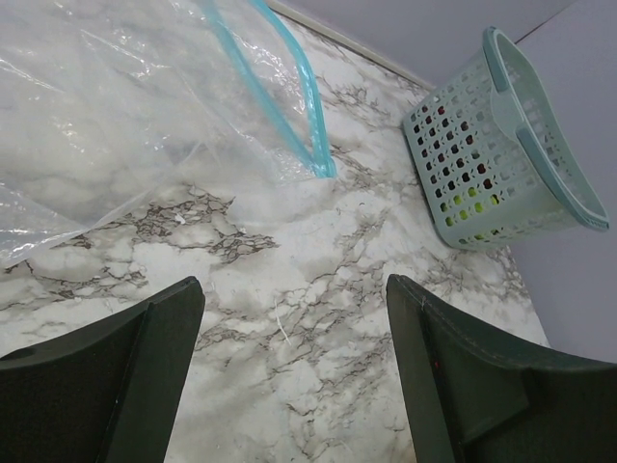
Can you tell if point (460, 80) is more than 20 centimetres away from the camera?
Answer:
yes
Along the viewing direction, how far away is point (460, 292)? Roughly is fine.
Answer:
53 centimetres
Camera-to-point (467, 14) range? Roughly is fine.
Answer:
64 centimetres
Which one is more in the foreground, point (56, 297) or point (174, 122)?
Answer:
point (56, 297)
